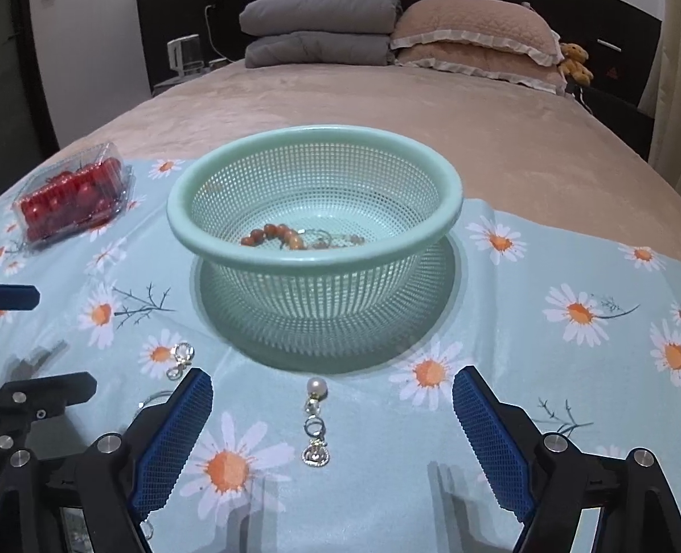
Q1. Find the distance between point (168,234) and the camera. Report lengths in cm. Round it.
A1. 31

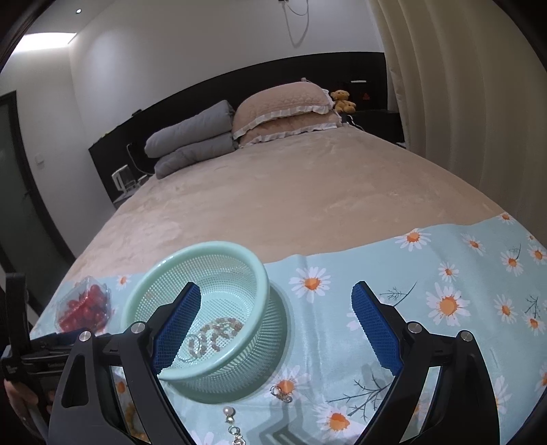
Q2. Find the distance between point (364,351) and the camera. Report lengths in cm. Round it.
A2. 19

